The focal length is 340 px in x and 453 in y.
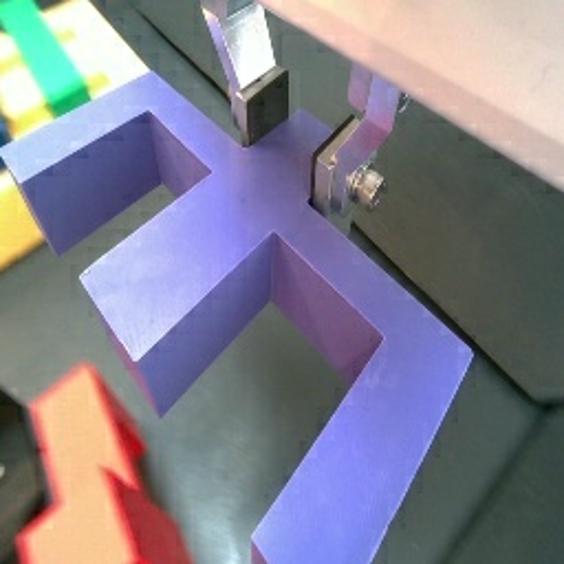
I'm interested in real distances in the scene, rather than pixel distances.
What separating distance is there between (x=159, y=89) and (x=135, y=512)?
0.444ft

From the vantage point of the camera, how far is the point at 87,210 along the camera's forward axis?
142 mm

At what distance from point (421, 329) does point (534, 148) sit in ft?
0.160

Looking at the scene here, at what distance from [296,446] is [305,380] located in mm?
36

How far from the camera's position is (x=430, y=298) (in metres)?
0.270

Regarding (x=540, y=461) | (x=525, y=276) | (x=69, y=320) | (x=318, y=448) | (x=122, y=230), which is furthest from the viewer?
(x=122, y=230)

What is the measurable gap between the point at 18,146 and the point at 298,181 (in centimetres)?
10.6

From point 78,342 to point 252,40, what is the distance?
0.768ft

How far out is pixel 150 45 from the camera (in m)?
0.489

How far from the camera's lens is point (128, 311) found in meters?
0.097

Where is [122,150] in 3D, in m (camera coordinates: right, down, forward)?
(-0.064, -0.041, 0.143)

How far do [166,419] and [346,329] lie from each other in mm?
176

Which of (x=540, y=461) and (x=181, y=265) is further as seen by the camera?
(x=540, y=461)

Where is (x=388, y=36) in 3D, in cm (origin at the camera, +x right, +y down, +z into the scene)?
(2.3, -3.8, 7.0)

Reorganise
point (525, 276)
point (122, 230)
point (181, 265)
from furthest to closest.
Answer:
point (122, 230) → point (525, 276) → point (181, 265)

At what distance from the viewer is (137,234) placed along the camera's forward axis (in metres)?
0.110

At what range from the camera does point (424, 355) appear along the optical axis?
0.096 meters

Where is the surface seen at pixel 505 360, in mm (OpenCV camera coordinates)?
(157, 40, 233)

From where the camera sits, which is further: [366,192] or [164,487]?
[164,487]

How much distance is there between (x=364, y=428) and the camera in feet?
0.282

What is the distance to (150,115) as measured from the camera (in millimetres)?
144

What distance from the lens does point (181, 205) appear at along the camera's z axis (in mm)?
117

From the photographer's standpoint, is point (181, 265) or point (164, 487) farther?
point (164, 487)
